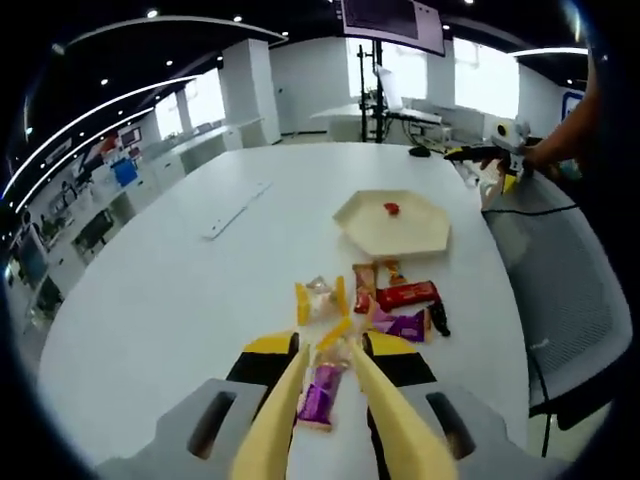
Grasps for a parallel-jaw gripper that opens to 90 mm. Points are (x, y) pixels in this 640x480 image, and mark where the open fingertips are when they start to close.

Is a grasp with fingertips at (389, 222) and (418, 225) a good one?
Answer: No

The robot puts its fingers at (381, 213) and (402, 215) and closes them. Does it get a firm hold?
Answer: Yes

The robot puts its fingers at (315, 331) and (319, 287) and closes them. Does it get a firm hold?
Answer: Yes

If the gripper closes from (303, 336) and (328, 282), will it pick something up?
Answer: Yes

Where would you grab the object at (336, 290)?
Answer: [[297, 326], [349, 288]]

